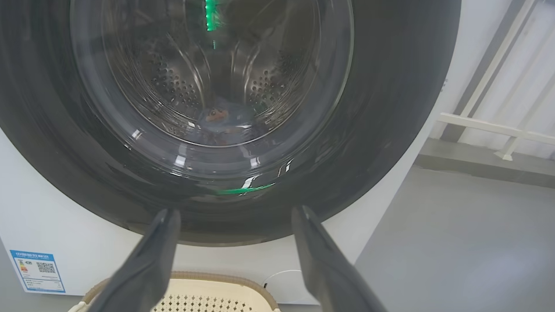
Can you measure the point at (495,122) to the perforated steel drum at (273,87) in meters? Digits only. 1.457
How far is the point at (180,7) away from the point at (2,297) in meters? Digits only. 0.560
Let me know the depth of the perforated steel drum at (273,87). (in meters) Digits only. 0.350
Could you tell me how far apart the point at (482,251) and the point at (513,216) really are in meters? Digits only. 0.370
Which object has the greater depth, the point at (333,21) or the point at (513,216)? point at (513,216)
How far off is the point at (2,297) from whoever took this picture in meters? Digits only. 0.411
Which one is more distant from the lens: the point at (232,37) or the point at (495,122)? point at (495,122)
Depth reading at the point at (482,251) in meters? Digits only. 0.892
